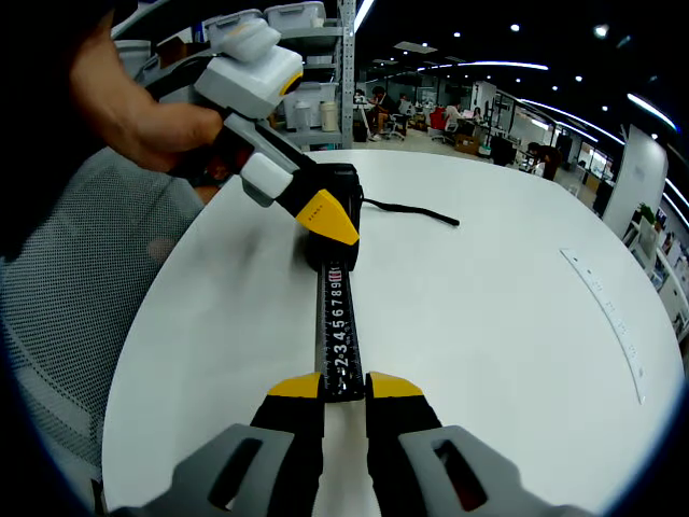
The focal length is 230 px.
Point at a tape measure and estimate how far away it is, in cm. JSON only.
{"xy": [338, 361], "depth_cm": 12.2}
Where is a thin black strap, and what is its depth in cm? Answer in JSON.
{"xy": [391, 207], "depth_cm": 29.2}
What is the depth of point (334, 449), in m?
0.10
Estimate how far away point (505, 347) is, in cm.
14.5
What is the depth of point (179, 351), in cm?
13.5
